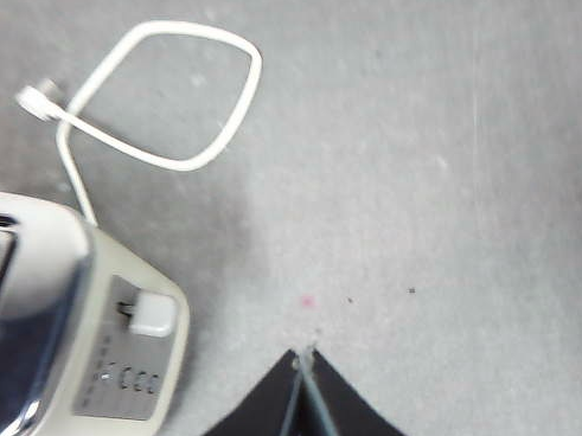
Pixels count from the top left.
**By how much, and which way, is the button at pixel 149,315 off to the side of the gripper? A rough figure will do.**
left 95 millimeters

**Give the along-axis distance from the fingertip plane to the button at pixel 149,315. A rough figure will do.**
166 millimeters

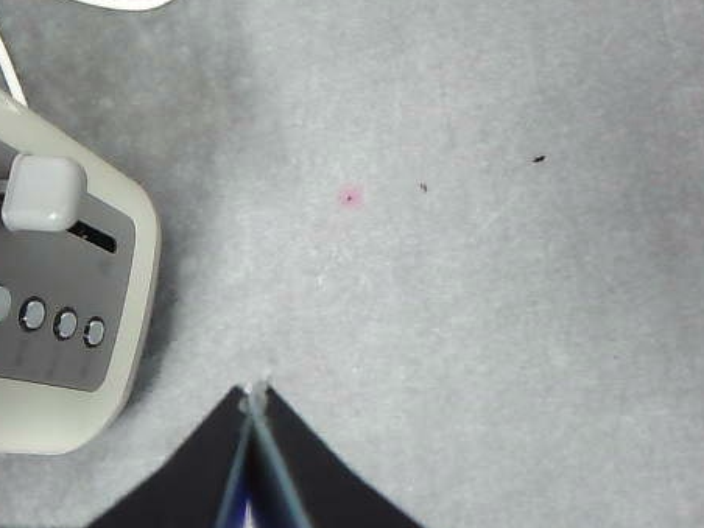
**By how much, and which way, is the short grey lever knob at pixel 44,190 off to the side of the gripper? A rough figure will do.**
left 74 millimeters

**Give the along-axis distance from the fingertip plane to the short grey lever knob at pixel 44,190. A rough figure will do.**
114 millimeters

